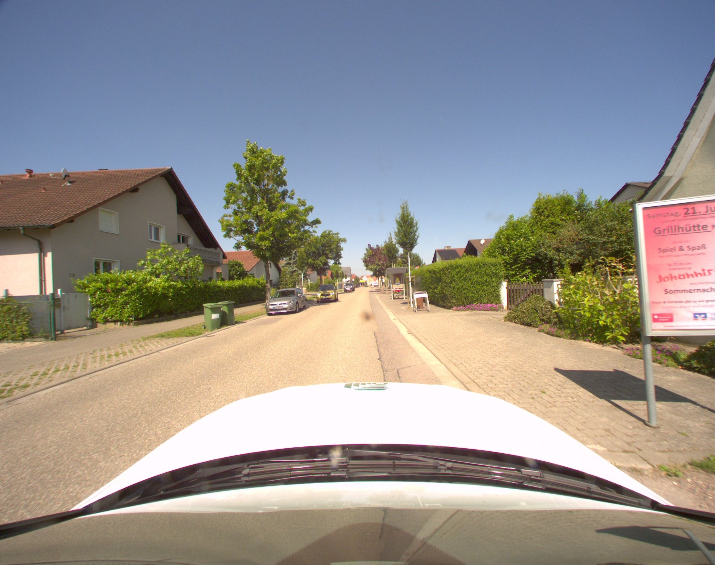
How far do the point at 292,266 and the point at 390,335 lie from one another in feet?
131

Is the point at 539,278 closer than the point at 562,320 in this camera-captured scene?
No

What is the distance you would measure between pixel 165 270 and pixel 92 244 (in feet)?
10.7

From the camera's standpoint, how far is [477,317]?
9.96 meters

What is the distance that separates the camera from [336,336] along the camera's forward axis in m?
7.70

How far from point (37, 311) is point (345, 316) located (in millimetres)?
11767

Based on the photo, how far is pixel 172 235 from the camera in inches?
776

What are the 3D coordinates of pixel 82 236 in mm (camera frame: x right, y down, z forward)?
(-14013, -2192, 13380)

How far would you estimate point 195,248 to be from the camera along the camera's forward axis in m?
21.0

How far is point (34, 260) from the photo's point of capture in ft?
39.4

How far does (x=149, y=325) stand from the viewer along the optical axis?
491 inches

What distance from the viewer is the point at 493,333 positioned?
7114 mm

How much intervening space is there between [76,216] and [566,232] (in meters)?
22.7

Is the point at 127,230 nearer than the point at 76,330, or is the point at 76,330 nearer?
the point at 76,330

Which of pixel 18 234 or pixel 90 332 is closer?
pixel 90 332

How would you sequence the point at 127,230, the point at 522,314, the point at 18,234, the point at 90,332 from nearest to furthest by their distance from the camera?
the point at 522,314 → the point at 90,332 → the point at 18,234 → the point at 127,230

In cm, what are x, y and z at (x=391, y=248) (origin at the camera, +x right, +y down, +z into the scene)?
(270, -297, 2470)

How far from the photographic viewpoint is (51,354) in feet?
23.4

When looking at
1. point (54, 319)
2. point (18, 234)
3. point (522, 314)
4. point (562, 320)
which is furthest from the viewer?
point (18, 234)

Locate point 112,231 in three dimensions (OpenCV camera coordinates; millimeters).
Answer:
(-14217, -2791, 15193)

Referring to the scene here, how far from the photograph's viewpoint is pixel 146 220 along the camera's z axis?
57.1 ft

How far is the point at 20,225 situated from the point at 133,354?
424 inches

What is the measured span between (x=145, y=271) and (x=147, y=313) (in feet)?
9.80
